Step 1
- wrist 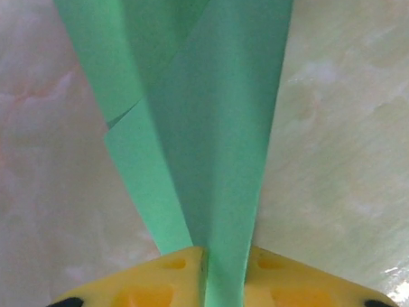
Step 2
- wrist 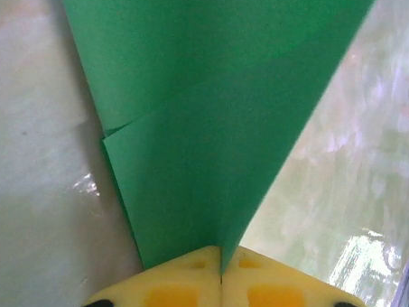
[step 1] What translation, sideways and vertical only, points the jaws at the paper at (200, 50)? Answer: left by 0.7 centimetres, up by 4.0 centimetres
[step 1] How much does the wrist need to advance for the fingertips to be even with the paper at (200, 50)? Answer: 4.1 centimetres
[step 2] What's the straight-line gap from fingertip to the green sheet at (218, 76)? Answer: 4.9 centimetres
